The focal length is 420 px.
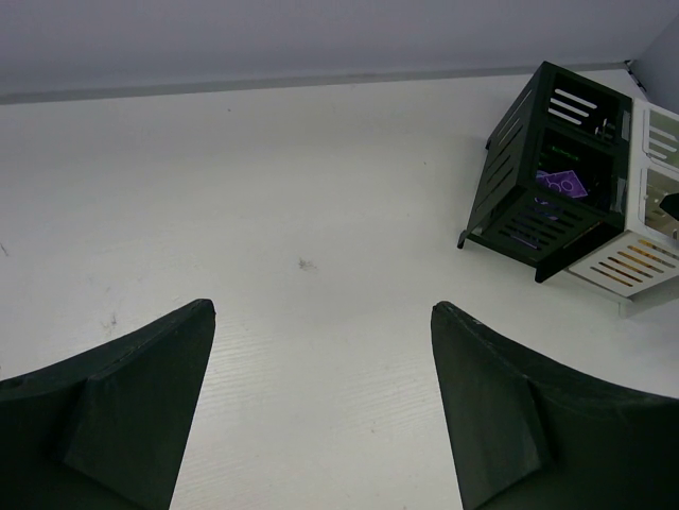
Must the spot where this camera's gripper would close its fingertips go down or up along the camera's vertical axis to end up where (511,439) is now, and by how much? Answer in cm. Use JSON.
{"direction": "down", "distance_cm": 1.7}

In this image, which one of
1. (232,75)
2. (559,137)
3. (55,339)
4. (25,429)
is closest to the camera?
(25,429)

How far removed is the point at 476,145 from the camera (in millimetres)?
561

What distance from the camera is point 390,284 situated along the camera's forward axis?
0.450 m

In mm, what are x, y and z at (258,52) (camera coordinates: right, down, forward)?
(-100, -272, 536)

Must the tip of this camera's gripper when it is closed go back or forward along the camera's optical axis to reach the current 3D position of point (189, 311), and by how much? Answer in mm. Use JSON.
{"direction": "back", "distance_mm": 22}

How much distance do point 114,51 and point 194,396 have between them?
0.509 m

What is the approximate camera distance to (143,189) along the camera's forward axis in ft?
1.478

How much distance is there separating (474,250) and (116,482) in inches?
17.99

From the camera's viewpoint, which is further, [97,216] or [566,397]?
[97,216]

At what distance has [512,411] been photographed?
0.079 m

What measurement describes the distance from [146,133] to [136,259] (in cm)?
16.4

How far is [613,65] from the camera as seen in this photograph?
718 mm

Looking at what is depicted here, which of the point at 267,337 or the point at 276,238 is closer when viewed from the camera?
the point at 267,337

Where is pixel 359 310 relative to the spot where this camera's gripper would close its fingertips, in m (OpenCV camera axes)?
(0.030, 0.034, 0.282)

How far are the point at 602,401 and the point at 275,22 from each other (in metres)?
0.555

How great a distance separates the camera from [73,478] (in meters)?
0.072

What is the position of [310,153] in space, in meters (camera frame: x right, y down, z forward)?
(-0.031, -0.132, 0.507)

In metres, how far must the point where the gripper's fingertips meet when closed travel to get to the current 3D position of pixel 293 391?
0.261

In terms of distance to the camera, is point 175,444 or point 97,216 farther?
point 97,216

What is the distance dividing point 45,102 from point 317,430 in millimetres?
480

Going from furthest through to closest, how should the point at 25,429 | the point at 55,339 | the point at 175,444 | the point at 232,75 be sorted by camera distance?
the point at 232,75 > the point at 55,339 > the point at 175,444 > the point at 25,429

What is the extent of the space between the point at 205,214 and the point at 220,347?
0.488ft

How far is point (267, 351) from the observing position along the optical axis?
39.8 cm

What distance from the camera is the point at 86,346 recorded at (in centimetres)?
37.3

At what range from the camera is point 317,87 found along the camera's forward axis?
1.828ft

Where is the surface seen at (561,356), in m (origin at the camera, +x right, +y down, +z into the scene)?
(0.245, 0.102, 0.446)
